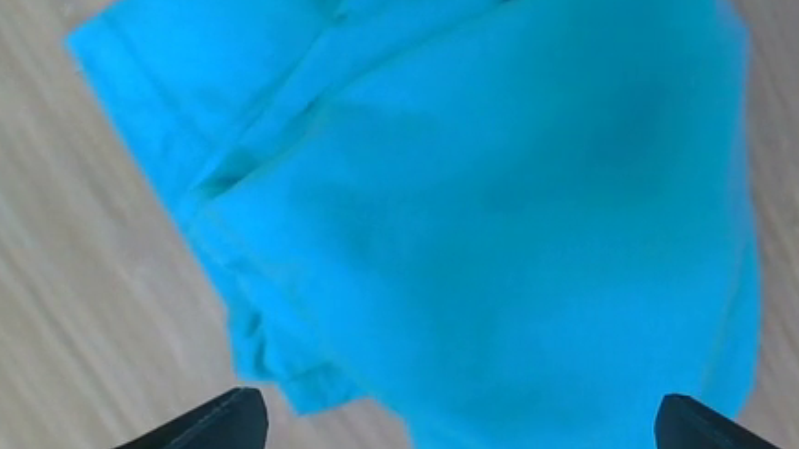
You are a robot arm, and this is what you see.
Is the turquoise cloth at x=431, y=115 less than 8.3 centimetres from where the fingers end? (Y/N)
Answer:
N
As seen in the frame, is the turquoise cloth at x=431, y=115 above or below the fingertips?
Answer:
above
